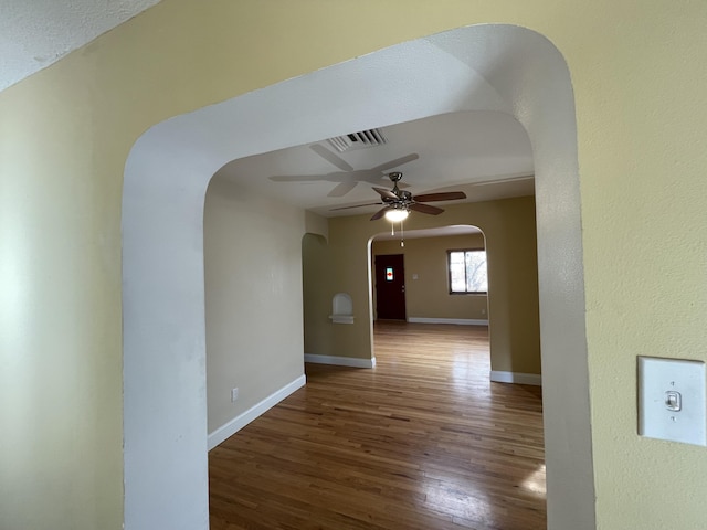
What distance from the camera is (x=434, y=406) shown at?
122 inches

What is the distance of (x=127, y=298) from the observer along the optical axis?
1.00 metres

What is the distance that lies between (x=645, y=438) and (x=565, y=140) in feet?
1.85

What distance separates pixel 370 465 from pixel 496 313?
2.60 metres

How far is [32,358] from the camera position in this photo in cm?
120

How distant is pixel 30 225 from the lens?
1217mm

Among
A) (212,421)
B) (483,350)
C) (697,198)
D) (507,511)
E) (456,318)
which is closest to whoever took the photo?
(697,198)

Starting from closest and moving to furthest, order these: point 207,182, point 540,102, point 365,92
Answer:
point 540,102 < point 365,92 < point 207,182

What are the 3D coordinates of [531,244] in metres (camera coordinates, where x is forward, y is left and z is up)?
(3.60, -2.27, 0.26)

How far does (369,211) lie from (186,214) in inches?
129

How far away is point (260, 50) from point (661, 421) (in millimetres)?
1195

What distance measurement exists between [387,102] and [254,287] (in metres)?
2.62

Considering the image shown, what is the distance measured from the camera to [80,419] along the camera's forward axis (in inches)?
42.3

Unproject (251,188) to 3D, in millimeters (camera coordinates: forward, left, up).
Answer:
(2990, 1081, 813)

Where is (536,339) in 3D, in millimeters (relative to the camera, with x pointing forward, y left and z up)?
(3639, -2355, -960)

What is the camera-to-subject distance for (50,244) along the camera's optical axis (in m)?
1.16

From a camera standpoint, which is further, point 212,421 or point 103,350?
point 212,421

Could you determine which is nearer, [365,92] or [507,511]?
[365,92]

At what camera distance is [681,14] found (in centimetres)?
47

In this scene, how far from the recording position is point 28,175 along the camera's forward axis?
1.22 m

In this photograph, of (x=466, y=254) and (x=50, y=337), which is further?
(x=466, y=254)

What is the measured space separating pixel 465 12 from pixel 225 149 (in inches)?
36.5

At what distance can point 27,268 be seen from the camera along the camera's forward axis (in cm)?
122
